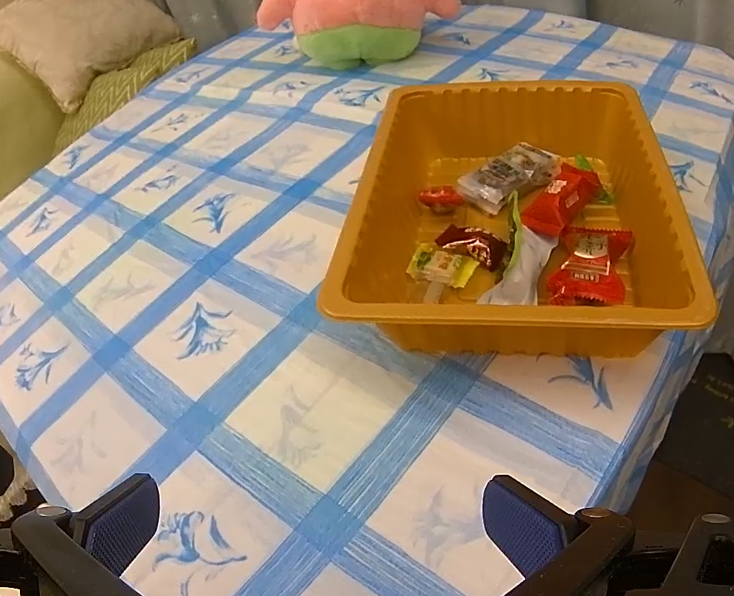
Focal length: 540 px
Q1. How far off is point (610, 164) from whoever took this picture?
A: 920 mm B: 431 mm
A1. B: 431 mm

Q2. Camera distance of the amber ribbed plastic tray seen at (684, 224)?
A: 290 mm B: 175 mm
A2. A: 290 mm

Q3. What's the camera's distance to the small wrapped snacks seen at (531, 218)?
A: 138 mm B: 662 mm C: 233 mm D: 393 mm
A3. D: 393 mm

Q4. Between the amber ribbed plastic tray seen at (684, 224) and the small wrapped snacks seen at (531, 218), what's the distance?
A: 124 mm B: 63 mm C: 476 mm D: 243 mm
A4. A: 124 mm

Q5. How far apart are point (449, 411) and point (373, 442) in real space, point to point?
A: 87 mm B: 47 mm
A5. B: 47 mm

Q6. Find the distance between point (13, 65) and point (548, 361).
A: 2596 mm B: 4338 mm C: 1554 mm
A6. C: 1554 mm

